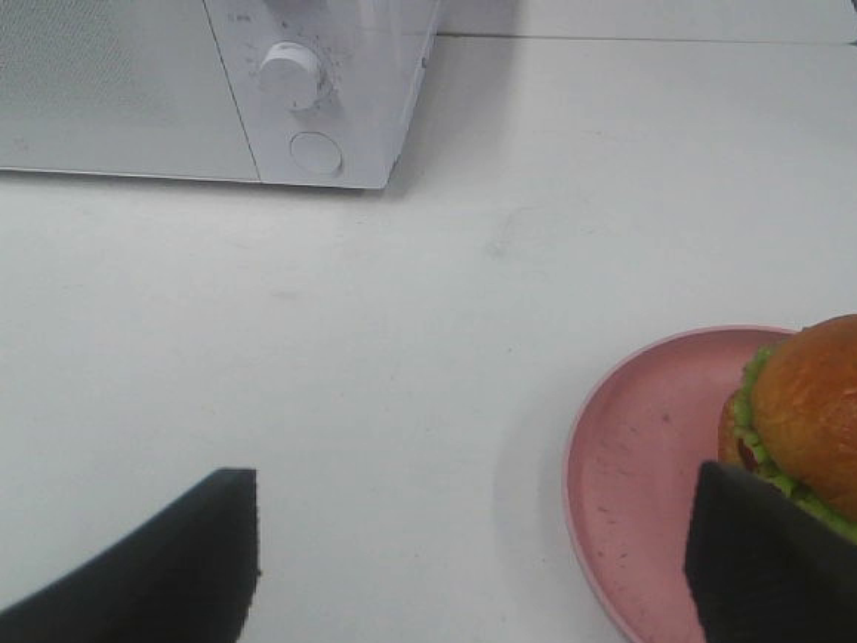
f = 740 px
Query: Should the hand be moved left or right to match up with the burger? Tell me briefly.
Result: Right.
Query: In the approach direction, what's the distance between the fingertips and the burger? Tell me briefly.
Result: About 16.7 cm, forward only.
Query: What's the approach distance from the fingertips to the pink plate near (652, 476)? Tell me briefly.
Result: About 23.4 cm along the axis.
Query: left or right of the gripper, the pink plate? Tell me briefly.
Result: Right, no doubt.
